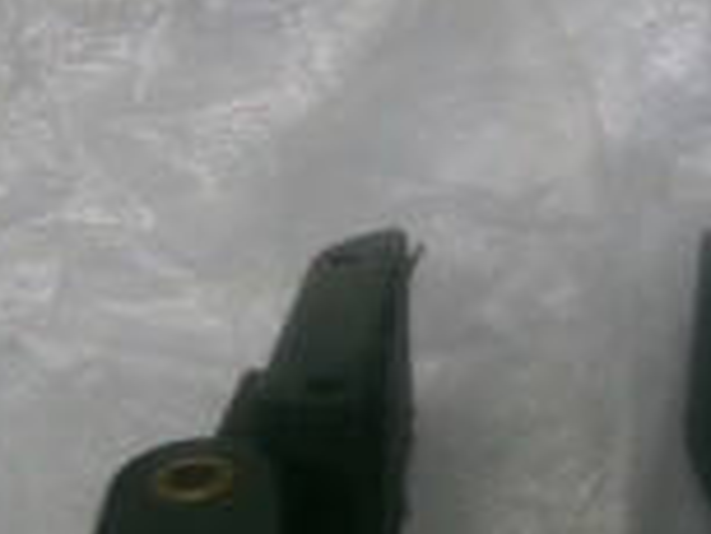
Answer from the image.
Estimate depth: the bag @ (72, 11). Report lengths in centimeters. 15.7 centimeters
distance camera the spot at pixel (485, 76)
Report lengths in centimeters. 13.8 centimeters
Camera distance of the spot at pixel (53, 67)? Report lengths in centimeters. 15.2 centimeters
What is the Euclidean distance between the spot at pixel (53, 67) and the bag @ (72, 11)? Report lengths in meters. 0.011 meters
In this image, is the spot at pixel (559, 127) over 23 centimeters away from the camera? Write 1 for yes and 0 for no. 0
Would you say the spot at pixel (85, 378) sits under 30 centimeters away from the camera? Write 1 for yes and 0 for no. 1
